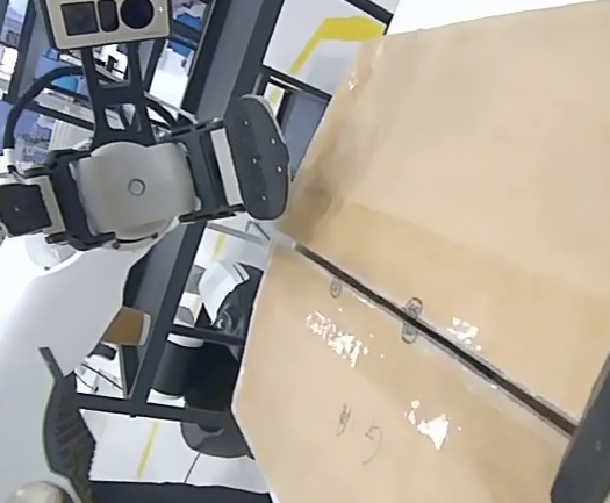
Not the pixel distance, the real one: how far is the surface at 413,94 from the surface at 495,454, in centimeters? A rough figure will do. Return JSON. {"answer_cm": 16}
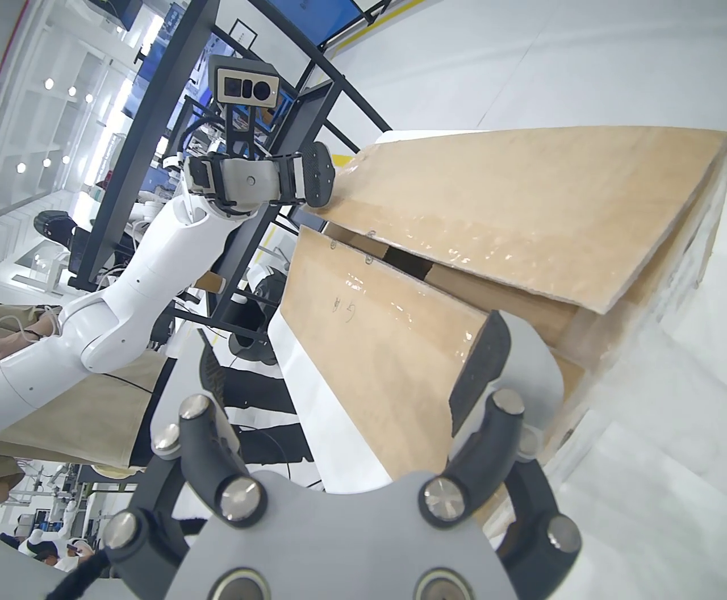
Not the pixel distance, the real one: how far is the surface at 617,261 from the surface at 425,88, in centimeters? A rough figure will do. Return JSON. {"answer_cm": 195}
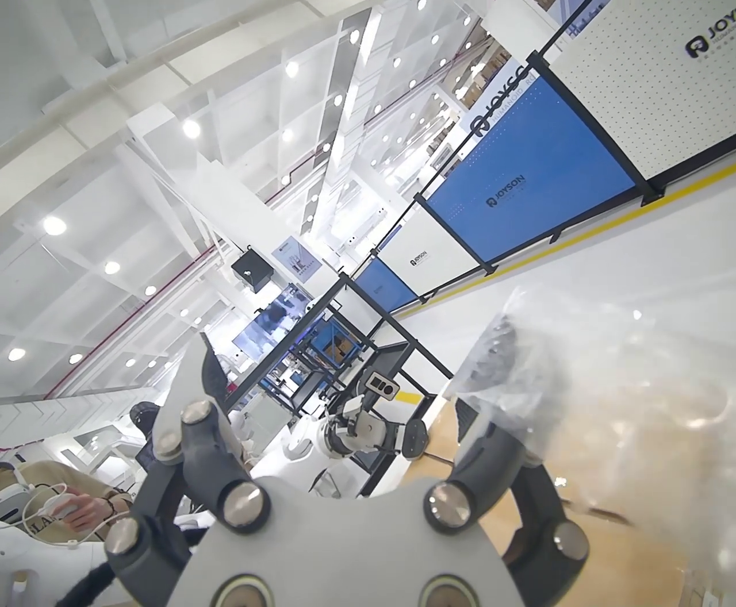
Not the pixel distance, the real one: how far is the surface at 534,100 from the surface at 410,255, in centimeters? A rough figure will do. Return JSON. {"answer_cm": 167}
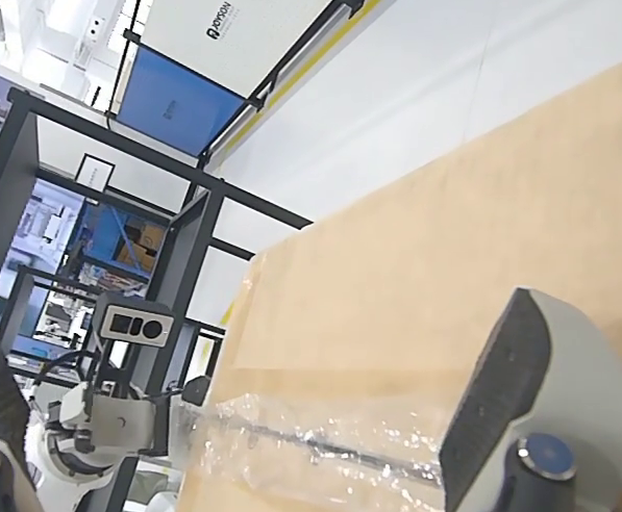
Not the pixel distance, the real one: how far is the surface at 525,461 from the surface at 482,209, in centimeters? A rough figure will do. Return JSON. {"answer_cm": 11}
